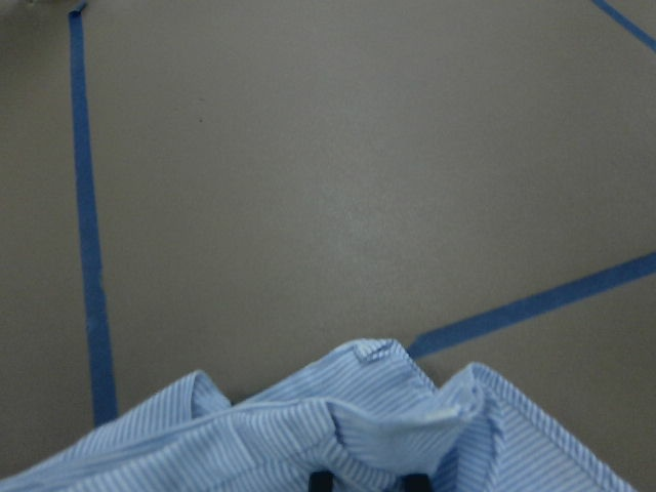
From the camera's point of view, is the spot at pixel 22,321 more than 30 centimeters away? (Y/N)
N
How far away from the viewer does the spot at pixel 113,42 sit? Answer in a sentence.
It's roughly 35.9 centimeters from the lens.
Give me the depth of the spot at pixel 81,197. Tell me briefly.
Estimated at 27.2 centimeters.
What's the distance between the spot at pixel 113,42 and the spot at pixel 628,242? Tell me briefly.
Somewhere around 37.1 centimeters.
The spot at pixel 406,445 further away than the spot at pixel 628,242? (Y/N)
N
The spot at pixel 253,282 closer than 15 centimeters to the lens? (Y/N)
N
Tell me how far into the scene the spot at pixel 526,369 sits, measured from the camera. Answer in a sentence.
The spot at pixel 526,369 sits about 20.6 centimeters away.
